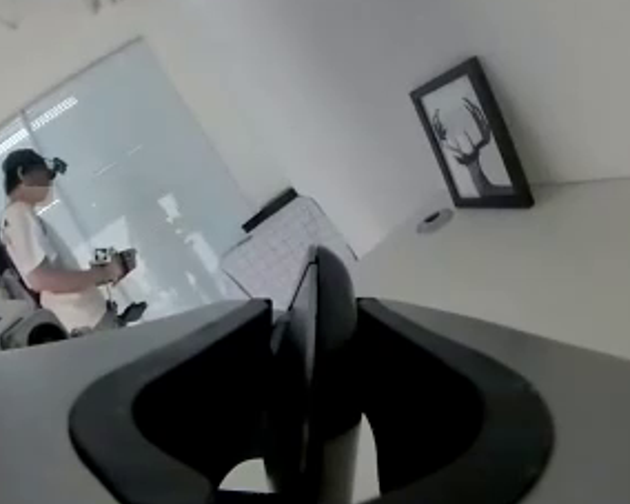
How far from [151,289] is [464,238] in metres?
2.373

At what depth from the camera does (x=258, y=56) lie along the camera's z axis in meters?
1.043

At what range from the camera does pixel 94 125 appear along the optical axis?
6.550 ft

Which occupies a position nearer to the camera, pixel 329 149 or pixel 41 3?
pixel 329 149

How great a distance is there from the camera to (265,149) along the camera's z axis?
2.209 meters

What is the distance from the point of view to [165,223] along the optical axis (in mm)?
2267

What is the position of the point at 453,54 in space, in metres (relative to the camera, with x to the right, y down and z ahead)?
(0.184, -0.243, 0.360)

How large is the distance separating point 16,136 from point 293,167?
208.8cm

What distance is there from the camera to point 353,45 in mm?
529

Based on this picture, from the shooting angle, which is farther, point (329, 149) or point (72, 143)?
point (72, 143)

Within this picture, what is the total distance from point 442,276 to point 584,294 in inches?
7.31

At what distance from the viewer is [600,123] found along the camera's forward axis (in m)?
0.265

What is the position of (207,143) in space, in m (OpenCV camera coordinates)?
(-0.760, -0.726, 2.187)

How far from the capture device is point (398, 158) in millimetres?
703

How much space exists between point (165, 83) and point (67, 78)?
2.470 ft

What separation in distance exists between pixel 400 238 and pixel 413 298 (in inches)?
7.37

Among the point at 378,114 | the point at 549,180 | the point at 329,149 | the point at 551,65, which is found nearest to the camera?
the point at 551,65

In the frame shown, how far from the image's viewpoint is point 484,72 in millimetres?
340

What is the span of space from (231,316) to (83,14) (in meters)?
2.906

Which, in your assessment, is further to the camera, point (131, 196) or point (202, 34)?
point (131, 196)

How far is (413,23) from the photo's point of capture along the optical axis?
1.217ft

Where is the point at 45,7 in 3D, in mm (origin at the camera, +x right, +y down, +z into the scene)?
(-2103, -1658, 1646)

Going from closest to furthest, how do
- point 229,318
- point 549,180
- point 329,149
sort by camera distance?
1. point 229,318
2. point 549,180
3. point 329,149
